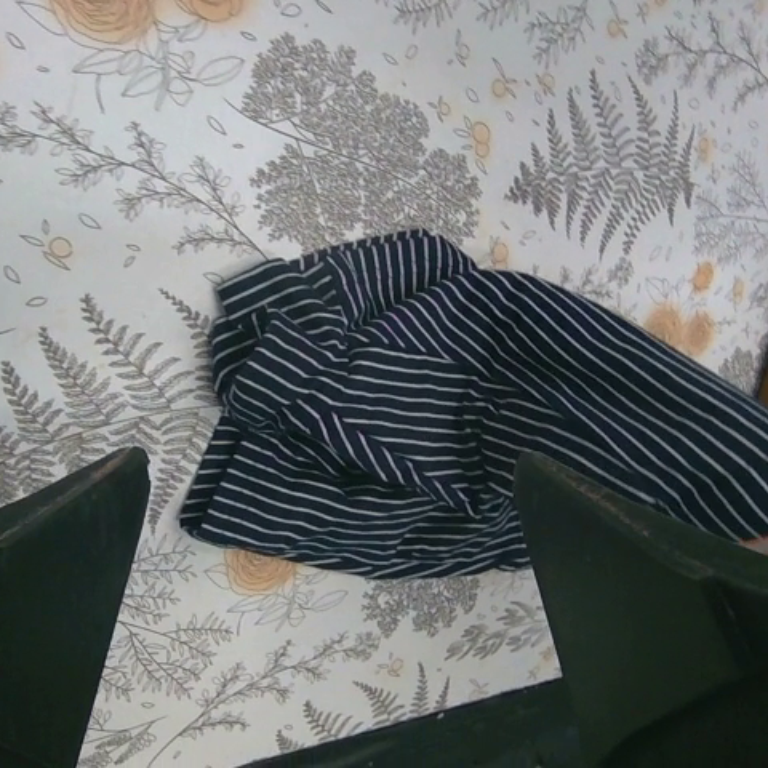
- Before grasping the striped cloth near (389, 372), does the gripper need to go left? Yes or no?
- No
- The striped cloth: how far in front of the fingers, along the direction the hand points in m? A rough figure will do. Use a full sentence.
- The remaining forward travel before the fingers are even with the striped cloth is 0.10 meters.
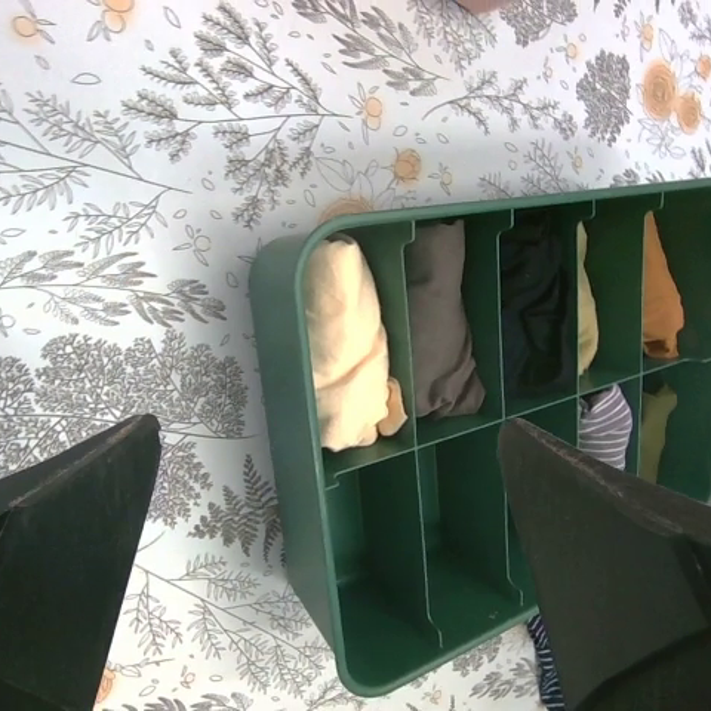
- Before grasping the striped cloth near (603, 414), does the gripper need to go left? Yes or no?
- No
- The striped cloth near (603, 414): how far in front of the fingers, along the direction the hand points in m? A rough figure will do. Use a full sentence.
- The remaining forward travel before the fingers are even with the striped cloth near (603, 414) is 0.12 meters.
